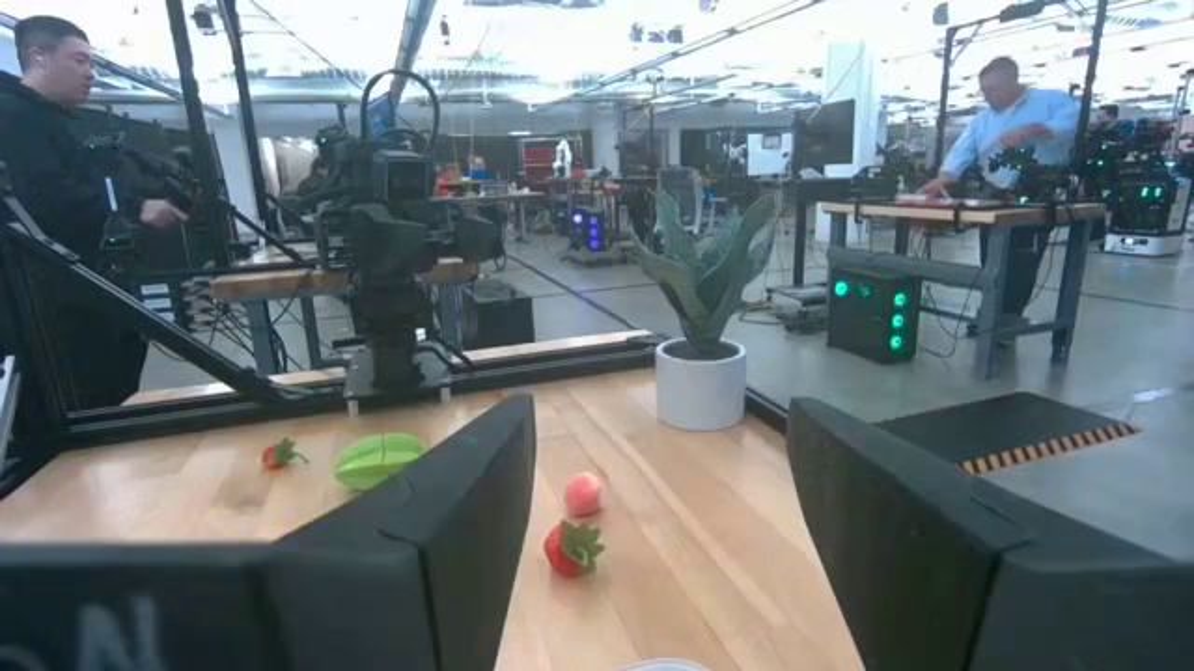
proximity winner the red strawberry at pixel x=573, y=548 vs the pink round fruit at pixel x=583, y=492 = red strawberry
